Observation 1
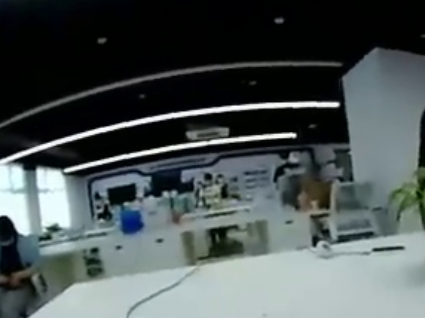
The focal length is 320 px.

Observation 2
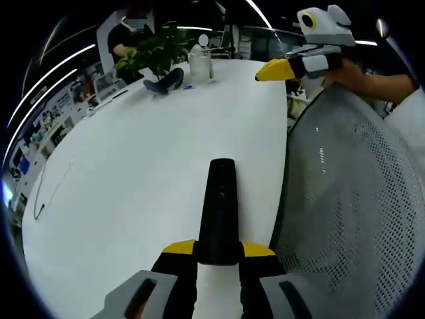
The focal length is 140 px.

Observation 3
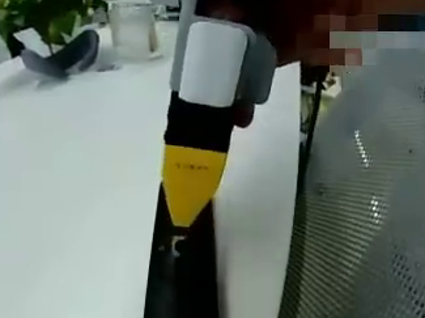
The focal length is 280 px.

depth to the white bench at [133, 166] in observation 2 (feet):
0.8
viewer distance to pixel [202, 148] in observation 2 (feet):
0.8
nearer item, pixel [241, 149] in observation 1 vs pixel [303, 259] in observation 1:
pixel [303, 259] in observation 1
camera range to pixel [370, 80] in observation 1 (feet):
10.6
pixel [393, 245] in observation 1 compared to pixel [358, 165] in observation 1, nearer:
pixel [393, 245] in observation 1
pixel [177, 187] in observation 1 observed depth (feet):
17.7
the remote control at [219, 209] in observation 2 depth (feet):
0.4
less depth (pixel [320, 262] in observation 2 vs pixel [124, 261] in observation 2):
pixel [320, 262] in observation 2
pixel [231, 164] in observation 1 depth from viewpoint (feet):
17.9
